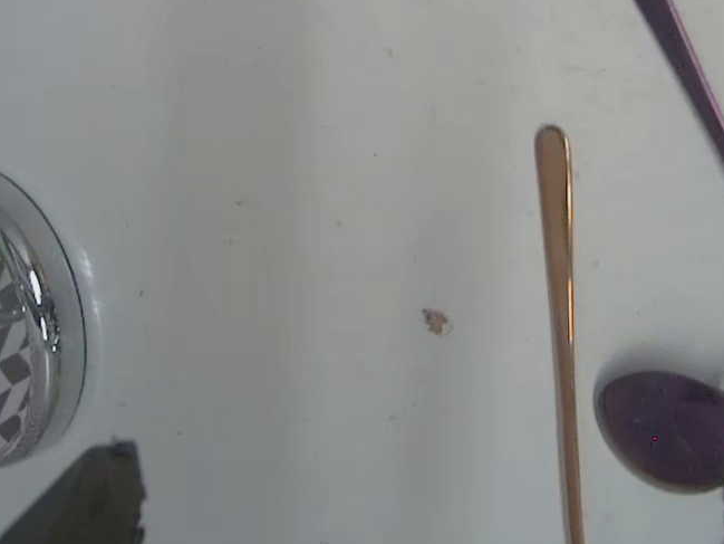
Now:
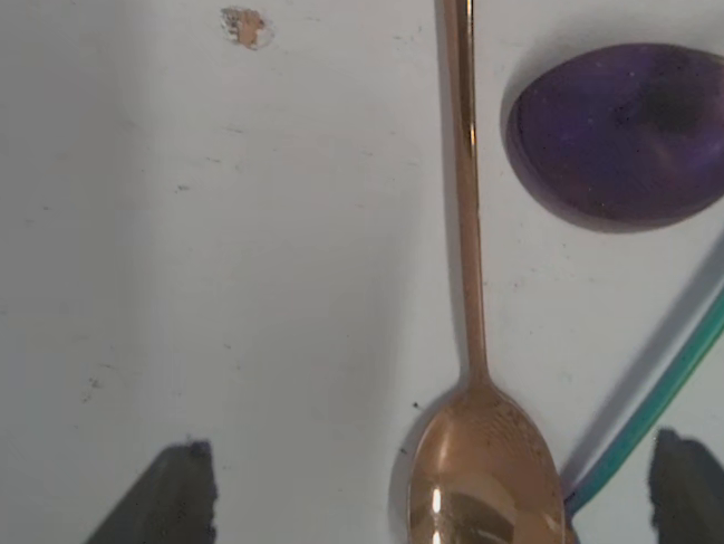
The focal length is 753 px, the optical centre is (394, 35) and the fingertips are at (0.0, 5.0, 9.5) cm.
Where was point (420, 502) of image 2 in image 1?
out of view
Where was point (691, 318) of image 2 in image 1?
out of view
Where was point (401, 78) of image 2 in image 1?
[530, 366]
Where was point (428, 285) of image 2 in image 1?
[546, 510]
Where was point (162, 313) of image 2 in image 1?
[371, 503]
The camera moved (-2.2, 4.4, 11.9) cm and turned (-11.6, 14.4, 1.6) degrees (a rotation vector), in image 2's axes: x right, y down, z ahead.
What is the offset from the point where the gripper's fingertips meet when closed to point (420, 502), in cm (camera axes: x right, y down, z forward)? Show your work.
In image 1: out of view, so can't triangulate
Depth by eye ≈ 19.2 cm
Right of the camera ≈ 0.6 cm
Down from the camera ≈ 11.1 cm
Offset = (right, down, depth) - fingertips = (0.6, 11.1, 19.2) - (0.0, 5.0, 9.5) = (0.6, 6.1, 9.7) cm
Between the fingers? no
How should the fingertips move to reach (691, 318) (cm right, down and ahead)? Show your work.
In image 1: out of view, so can't triangulate
Depth by eye ≈ 17.5 cm
Right of the camera ≈ 6.8 cm
Down from the camera ≈ 6.1 cm
Offset = (right, down, depth) - fingertips = (6.8, 6.1, 17.5) - (0.0, 5.0, 9.5) = (6.8, 1.1, 8.0) cm
Between the fingers? no
